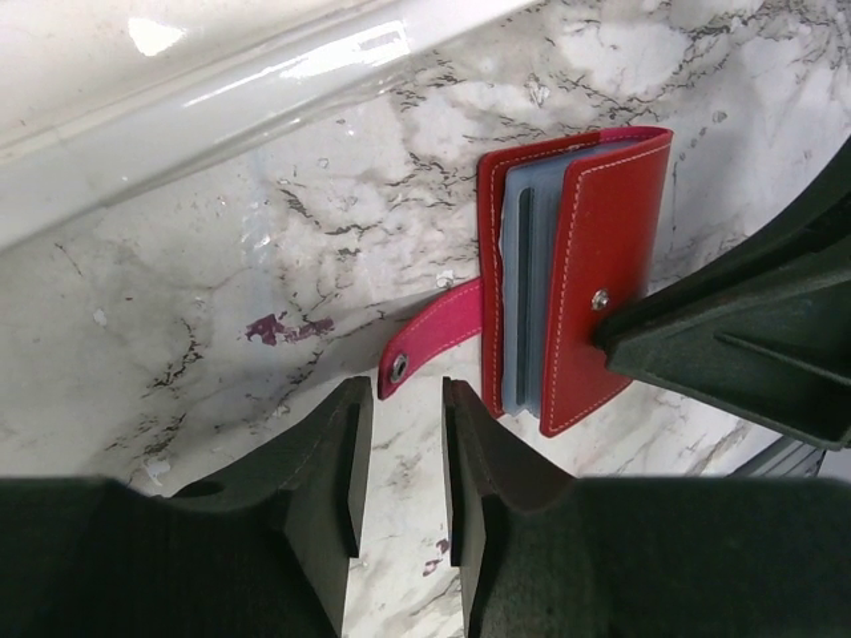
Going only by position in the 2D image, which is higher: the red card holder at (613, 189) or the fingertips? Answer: the red card holder at (613, 189)
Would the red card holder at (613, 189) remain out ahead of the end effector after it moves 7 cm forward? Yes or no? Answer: no
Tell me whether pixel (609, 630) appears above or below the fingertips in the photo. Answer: below
